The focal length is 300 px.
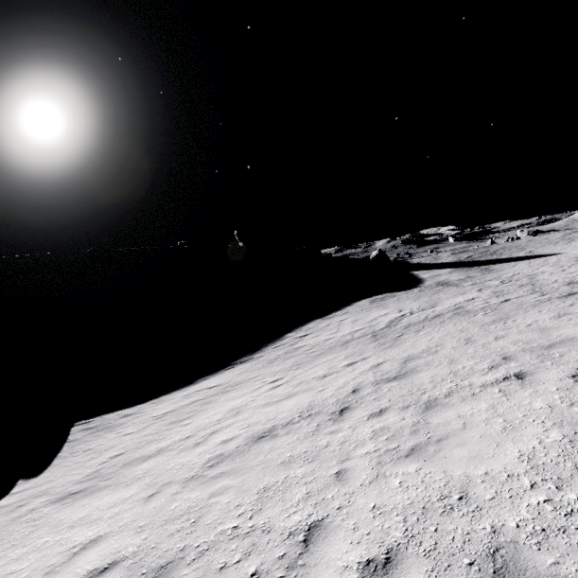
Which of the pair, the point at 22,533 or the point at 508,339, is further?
the point at 508,339

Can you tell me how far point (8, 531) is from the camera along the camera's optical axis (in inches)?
257

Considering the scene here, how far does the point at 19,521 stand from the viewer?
6.84 meters

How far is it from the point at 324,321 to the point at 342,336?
673 cm

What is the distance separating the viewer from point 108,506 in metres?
6.57

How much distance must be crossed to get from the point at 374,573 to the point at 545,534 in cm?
180

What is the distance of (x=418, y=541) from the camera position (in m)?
3.49

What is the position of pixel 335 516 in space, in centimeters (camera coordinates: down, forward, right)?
(323, 430, 65)

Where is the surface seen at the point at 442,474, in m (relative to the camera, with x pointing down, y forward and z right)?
(2.76, 4.51, 2.26)

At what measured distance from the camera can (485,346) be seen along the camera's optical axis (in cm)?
956

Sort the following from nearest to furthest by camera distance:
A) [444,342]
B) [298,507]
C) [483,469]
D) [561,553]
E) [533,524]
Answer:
[561,553], [533,524], [483,469], [298,507], [444,342]

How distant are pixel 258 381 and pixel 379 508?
10.5 metres

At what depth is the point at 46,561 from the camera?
5135mm

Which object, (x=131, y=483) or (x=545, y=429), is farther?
(x=131, y=483)

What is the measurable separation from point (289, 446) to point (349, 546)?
11.1 ft

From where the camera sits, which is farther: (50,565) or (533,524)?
(50,565)

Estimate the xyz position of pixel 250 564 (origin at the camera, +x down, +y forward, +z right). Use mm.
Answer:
(3507, 3869, -496)

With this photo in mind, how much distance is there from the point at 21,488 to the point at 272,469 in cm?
827

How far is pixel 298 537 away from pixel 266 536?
50cm

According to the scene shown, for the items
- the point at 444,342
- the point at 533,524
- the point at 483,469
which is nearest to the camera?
the point at 533,524

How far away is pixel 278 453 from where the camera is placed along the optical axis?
6.84 m

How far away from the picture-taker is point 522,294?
1637cm

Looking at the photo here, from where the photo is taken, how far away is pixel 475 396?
662cm
